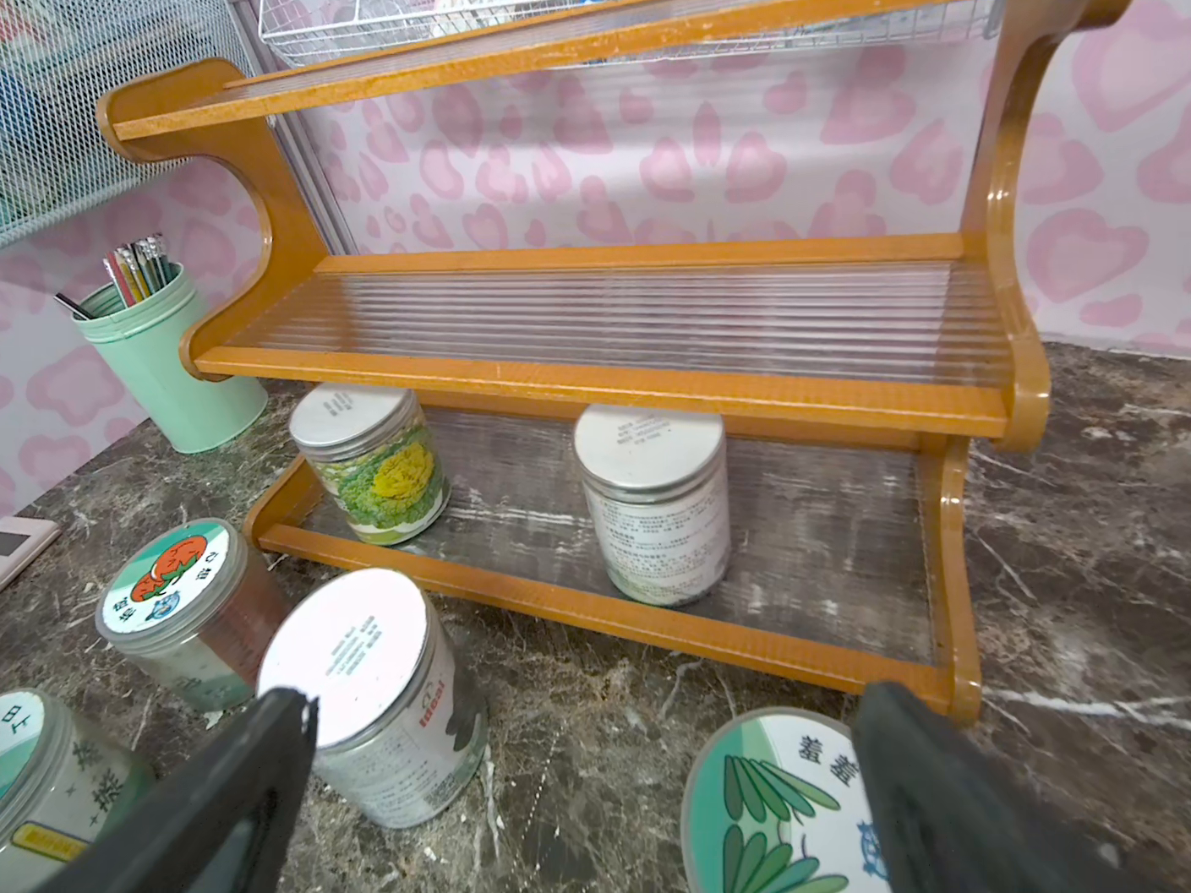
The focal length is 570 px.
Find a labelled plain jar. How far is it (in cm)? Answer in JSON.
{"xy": [652, 455], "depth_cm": 30.7}
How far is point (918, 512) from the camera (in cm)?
37.8
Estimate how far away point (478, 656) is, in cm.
37.1
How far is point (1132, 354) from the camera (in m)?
0.445
